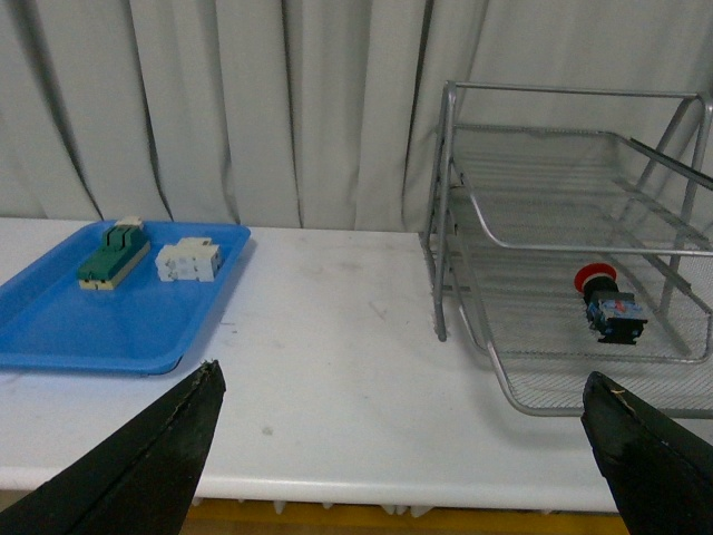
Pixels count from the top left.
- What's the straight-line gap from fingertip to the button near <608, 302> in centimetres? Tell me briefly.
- 34.6 cm, roughly.
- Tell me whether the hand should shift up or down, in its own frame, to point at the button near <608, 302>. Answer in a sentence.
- It's down in the gripper's frame.
